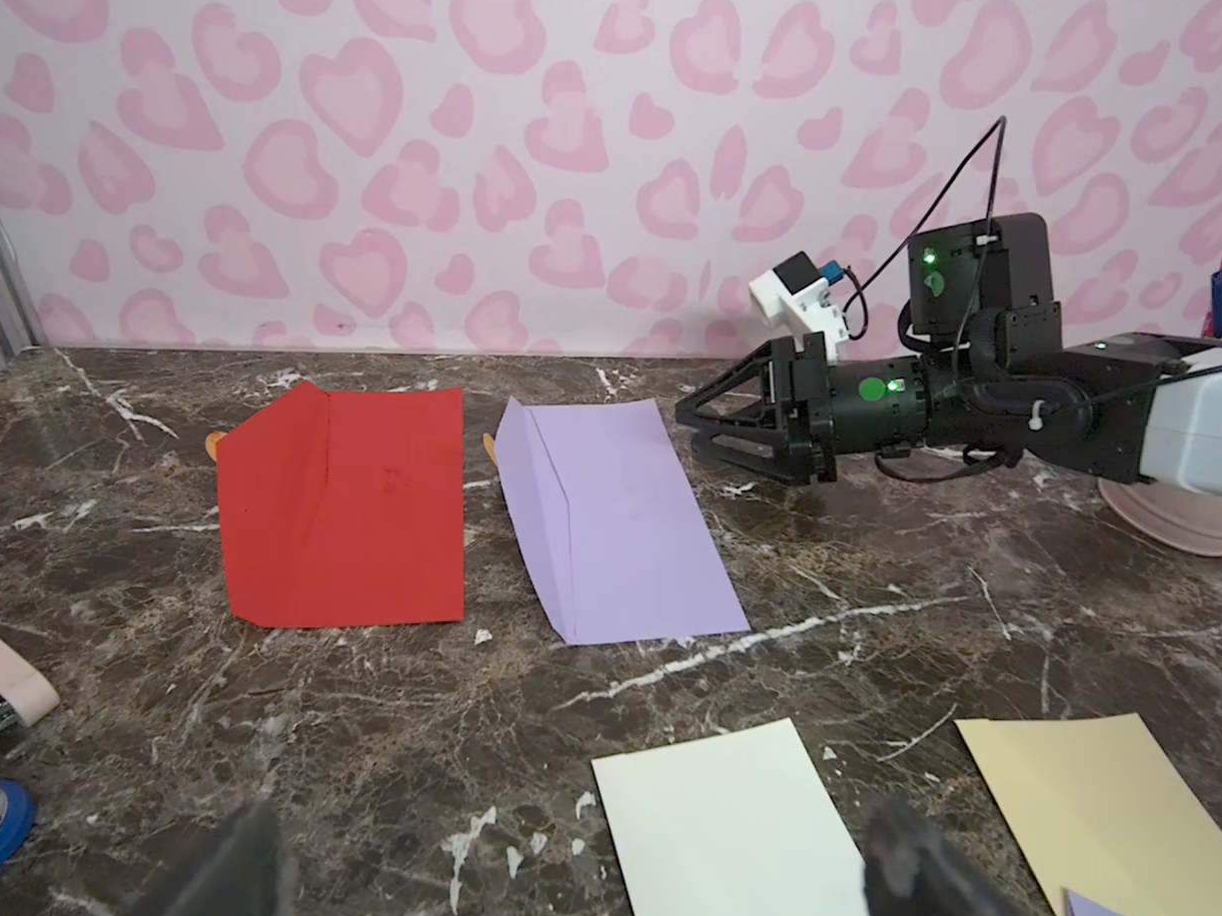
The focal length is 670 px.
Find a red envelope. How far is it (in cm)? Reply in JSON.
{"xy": [347, 511], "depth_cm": 43.2}
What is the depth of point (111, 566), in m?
0.389
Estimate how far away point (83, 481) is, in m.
0.436
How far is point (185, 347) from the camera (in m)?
0.591
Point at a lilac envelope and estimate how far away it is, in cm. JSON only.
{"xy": [614, 521], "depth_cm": 44.8}
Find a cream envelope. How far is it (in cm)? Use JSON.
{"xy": [730, 864], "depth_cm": 29.6}
